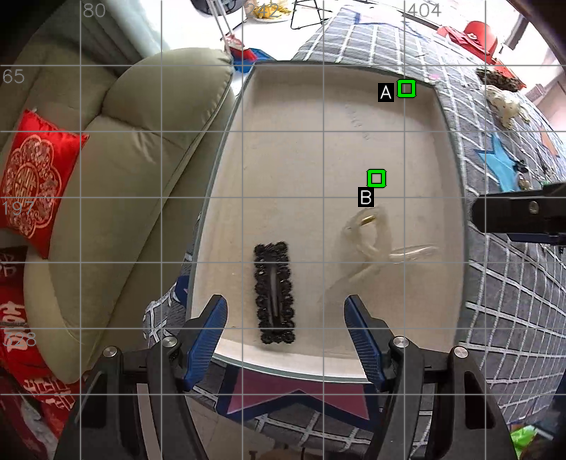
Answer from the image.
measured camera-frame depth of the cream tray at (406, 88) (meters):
0.17
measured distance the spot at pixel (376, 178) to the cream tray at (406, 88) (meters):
0.13
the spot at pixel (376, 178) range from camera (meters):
0.18
